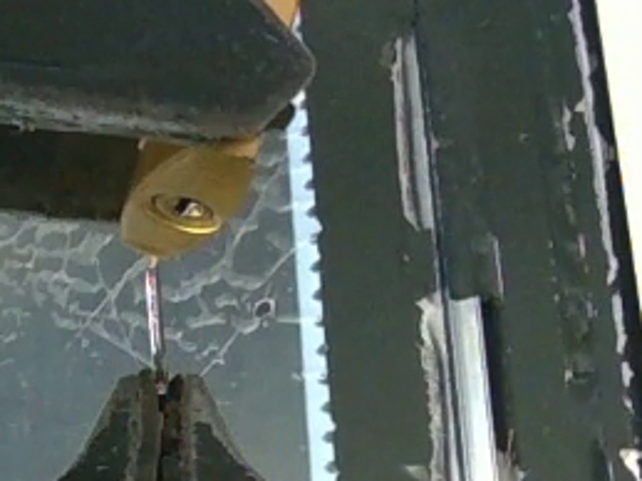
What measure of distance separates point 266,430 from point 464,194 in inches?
4.79

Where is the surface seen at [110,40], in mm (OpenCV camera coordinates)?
(-22, -21, 111)

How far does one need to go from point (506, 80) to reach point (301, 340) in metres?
0.122

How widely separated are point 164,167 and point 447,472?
25.7 cm

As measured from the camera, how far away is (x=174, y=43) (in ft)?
0.375

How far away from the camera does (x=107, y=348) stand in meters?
0.493

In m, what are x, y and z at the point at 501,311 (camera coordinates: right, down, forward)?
(0.057, 0.023, 0.358)

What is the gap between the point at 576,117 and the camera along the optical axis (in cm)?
35.1

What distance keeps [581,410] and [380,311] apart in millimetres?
82

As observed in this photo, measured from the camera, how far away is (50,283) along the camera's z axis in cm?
53.4

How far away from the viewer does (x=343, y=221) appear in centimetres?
40.7

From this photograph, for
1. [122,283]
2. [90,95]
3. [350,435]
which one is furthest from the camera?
[122,283]

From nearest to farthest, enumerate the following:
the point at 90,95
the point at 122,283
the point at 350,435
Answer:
1. the point at 90,95
2. the point at 350,435
3. the point at 122,283

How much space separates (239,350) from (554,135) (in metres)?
0.154

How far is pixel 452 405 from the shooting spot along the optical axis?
0.364 m

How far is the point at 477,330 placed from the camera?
14.26 inches

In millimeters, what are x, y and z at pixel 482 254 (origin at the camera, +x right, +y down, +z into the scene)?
(52, 5, 366)

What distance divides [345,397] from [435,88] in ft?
0.377

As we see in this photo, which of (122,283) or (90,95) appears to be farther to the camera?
(122,283)

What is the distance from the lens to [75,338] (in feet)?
1.677

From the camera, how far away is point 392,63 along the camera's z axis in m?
0.401
